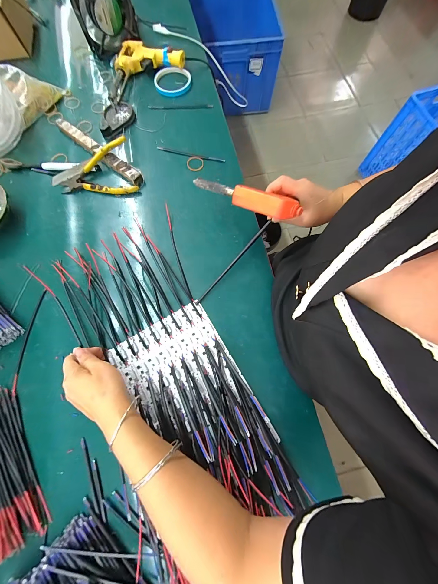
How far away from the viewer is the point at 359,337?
0.174m

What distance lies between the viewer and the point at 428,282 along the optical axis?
0.149m

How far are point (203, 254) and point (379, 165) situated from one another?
4.532ft

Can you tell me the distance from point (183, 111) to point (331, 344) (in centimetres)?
55.5

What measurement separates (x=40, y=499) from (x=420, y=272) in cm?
50.7

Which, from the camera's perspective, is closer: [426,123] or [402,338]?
[402,338]

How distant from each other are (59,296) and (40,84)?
452 mm

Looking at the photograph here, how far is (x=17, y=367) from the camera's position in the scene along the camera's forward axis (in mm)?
340

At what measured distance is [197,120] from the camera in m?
0.471

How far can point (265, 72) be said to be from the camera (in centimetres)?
123.8

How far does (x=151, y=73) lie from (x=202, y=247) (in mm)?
450

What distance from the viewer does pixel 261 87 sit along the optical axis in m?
1.291

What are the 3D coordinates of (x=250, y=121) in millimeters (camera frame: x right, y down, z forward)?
(195, -1076, 1361)

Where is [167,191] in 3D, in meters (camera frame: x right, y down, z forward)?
(-0.103, -0.198, 0.426)

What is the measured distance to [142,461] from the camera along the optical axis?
8.88 inches

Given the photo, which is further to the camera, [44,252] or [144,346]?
[44,252]

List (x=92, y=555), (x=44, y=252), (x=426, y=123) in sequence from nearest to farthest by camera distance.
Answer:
(x=92, y=555) → (x=44, y=252) → (x=426, y=123)

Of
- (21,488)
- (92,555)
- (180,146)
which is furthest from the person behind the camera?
(180,146)

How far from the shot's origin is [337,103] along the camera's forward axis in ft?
4.846

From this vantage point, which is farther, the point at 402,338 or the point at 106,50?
the point at 106,50

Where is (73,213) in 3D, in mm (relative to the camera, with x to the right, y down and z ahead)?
(-276, -148, 408)

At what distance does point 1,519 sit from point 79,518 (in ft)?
0.308

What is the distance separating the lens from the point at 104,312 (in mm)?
365
